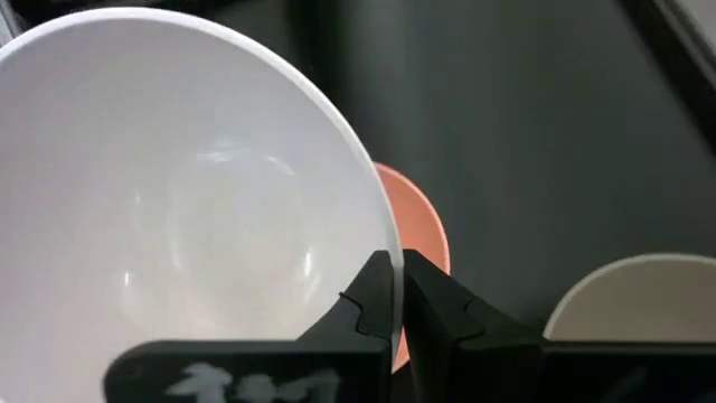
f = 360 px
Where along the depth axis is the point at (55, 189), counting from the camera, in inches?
5.3
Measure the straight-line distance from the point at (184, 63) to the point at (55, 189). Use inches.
2.9
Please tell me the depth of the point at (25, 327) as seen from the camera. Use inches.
5.3
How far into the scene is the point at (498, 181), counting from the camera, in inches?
12.0
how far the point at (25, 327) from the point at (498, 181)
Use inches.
12.0
